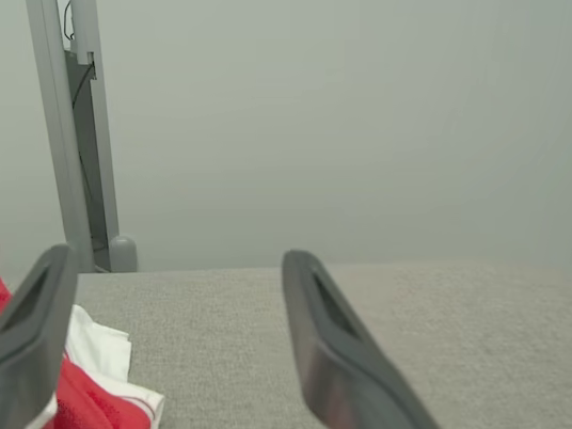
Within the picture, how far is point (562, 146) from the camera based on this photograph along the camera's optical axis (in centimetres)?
81.1

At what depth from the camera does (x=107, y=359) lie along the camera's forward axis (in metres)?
0.283

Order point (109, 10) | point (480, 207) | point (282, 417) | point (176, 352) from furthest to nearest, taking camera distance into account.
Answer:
point (480, 207) → point (109, 10) → point (176, 352) → point (282, 417)

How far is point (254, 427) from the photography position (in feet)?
0.821

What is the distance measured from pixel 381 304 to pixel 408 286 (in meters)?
0.040

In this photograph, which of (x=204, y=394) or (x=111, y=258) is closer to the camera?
(x=204, y=394)

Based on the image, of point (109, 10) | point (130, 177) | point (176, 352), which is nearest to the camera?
point (176, 352)

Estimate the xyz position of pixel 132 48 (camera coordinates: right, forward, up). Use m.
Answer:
(-0.194, 0.666, 0.211)

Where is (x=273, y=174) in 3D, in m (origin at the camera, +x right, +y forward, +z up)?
(-0.020, 0.757, 0.056)

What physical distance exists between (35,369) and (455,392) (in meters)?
0.262

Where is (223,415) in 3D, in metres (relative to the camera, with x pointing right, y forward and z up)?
(-0.031, 0.255, -0.102)

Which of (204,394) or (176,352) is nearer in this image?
(204,394)

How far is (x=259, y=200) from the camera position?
0.768 metres

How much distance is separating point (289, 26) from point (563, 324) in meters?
0.478

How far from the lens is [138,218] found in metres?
0.748

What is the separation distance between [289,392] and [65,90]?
55.1 cm

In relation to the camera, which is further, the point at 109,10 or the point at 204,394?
the point at 109,10

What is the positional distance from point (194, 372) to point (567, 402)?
0.651 ft

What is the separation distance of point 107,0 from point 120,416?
22.89 inches

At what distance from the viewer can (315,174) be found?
76.7 cm

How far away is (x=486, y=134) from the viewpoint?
2.580ft

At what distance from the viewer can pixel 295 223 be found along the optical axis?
2.589 feet

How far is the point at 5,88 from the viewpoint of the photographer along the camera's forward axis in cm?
64.1
